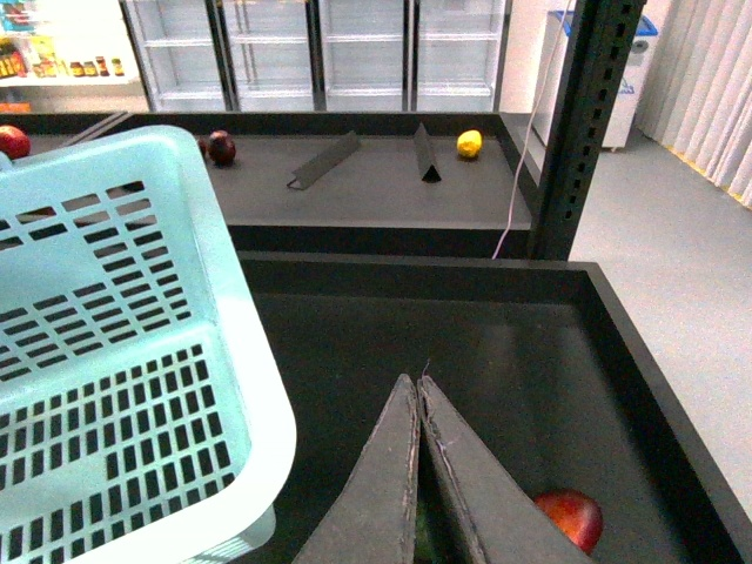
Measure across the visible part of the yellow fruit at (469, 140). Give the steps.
Real size ≈ 8.6 cm
Opposite edges: (469, 129), (469, 159)
Size in pixels = 159 − 129 = 30 px
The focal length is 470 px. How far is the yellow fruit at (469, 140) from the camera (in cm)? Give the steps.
Depth = focal length × real size ÷ size in pixels = 470 × 8.6 ÷ 30 = 134.7 cm
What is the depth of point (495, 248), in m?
0.859
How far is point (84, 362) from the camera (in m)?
0.421
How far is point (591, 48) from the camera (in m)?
0.600
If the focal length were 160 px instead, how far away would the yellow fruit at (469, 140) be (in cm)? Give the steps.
Depth = focal length × real size ÷ size in pixels = 160 × 8.6 ÷ 30 = 45.9 cm
